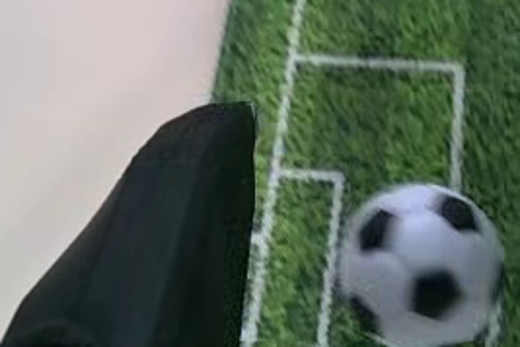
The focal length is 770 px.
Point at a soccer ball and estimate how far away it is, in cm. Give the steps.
Pixel: (421, 250)
Opposite edges: (339, 269), (501, 269)
Size in pixels = 501 - 339 = 162 px
True size ≈ 2.2 cm
Distance = focal length * true size / size in pixels = 770 * 2.2 / 162 = 10.5 cm
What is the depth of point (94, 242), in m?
0.07
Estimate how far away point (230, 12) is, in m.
0.14
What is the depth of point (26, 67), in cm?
14.2
